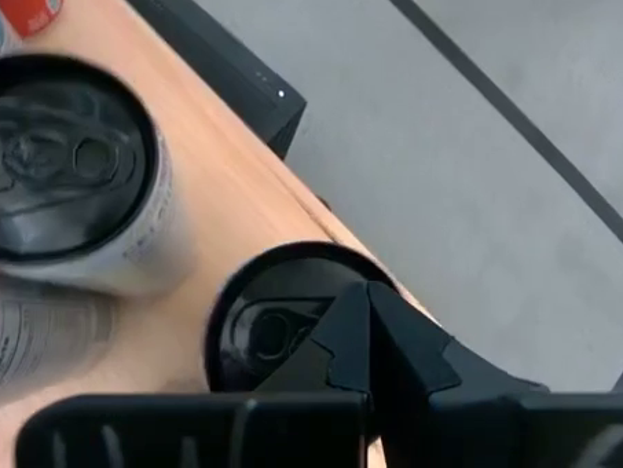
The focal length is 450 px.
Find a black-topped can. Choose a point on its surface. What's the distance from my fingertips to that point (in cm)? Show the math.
Where the fingertips would meet: pixel (370, 300), depth ≈ 10.9 cm
Black-topped can: pixel (39, 167), depth ≈ 10.9 cm
Ahead = object depth - fingertip depth = 10.9 - 10.9 = 0.0 cm
Right of the fingertips ≈ -8.1 cm
Down from the fingertips ≈ -3.2 cm
Straight-line distance = √(ahead² + right² + down²) = √(0.0² + (-8.1)² + (-3.2)²) = 8.7 cm
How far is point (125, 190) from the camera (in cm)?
11.3
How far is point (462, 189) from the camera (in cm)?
143.7
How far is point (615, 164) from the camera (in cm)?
160.7
